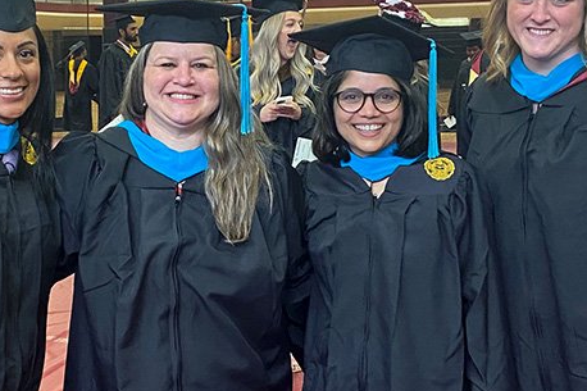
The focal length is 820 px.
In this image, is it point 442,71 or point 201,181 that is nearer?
point 201,181

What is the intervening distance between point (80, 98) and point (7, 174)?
32.8 feet

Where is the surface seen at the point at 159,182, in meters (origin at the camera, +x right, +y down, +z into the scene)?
(-0.33, -0.03, 2.01)

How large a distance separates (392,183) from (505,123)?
336 millimetres

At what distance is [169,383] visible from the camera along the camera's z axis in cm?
196

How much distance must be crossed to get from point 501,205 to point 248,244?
64cm

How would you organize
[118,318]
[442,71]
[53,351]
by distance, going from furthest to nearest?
[442,71]
[53,351]
[118,318]

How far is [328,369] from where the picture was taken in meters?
2.03

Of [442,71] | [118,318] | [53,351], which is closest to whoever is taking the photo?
[118,318]

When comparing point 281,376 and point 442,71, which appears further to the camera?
point 442,71

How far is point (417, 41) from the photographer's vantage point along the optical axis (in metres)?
2.14

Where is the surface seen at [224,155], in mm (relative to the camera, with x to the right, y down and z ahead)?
(-172, -100, 2043)

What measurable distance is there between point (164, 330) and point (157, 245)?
0.21m

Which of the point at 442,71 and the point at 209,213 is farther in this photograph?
the point at 442,71

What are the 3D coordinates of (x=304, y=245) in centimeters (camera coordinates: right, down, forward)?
(3, 13, 212)

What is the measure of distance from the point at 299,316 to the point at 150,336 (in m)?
0.44

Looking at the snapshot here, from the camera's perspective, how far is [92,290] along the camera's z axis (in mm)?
1980

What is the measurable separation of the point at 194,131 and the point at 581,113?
3.10 feet

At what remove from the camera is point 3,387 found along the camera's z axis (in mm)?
1929

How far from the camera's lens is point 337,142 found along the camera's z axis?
209cm

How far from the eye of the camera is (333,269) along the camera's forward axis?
6.63 feet

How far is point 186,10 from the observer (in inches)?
84.2

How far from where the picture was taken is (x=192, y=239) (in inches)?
77.7
